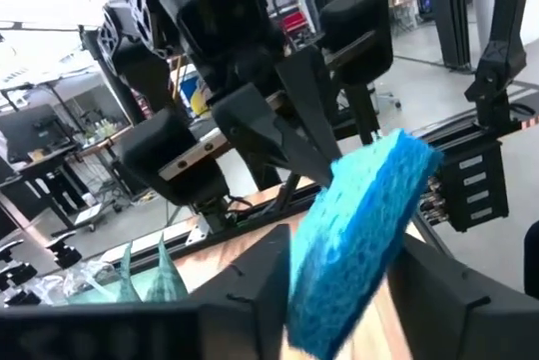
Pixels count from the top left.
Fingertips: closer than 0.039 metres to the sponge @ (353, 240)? yes
